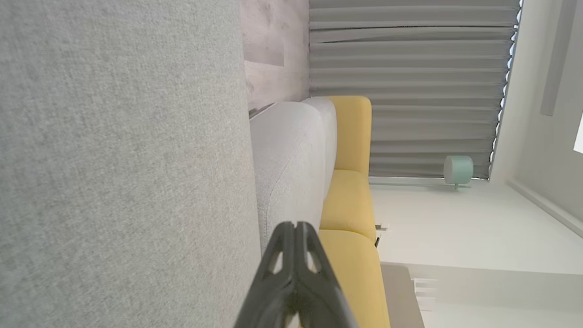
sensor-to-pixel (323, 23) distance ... 347 cm
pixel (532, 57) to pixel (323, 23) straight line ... 208 cm
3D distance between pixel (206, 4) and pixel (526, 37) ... 387 cm
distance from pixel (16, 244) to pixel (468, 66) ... 387 cm
